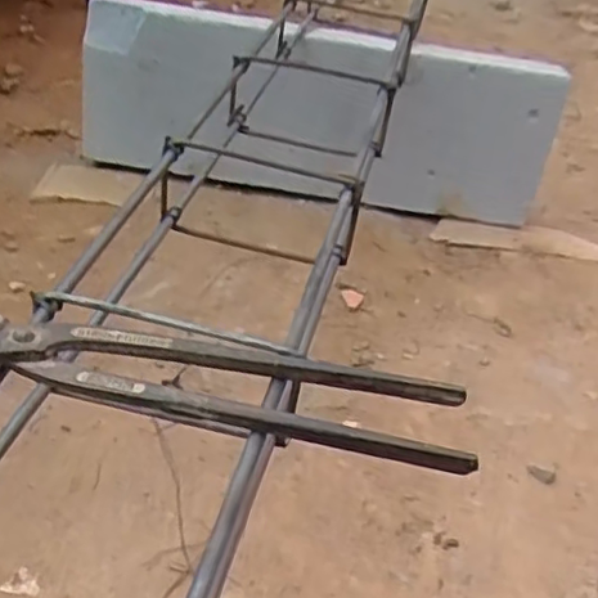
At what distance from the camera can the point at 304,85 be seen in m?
0.705

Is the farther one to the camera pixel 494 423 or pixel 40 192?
pixel 40 192

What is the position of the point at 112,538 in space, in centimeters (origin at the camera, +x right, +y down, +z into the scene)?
(-14.8, 19.0, 59.0)

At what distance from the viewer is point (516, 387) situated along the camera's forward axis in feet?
2.544

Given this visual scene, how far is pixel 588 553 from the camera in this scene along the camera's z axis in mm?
631

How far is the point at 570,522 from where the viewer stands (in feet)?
2.164

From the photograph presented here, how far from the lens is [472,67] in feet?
3.216

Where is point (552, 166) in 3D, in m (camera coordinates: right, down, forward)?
(0.412, -0.214, 1.288)

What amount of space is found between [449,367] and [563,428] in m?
0.124

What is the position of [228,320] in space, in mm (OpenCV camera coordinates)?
(-77, 24, 834)

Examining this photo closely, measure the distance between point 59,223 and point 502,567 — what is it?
26.20 inches

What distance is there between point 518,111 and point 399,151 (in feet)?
0.509

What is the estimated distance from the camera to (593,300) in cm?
94.7

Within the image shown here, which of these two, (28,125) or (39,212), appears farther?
(28,125)

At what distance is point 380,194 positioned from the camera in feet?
3.500

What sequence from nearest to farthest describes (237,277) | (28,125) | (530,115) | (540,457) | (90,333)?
(90,333), (540,457), (237,277), (530,115), (28,125)

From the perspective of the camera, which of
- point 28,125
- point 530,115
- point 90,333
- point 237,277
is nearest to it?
point 90,333

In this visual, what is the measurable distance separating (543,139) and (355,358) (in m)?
0.450

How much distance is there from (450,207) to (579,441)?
44.5 centimetres

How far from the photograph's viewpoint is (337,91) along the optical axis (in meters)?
0.702

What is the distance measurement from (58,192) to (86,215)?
0.079m

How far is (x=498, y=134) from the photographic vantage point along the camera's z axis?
102.1 centimetres
